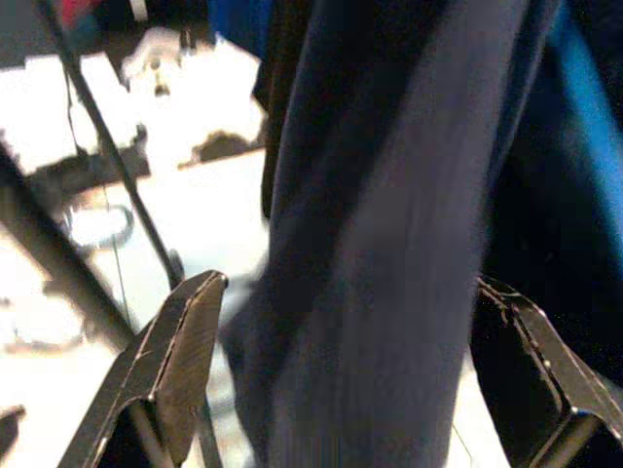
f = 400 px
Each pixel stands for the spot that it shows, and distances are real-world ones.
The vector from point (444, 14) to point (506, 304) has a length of 6.2 cm.
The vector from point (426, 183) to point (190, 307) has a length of 5.7 cm.
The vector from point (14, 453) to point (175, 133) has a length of 81.4 cm.
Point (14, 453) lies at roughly 70.7 cm from the camera.
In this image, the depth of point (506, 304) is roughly 8.4 cm.
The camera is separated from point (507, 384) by 8.1 cm.
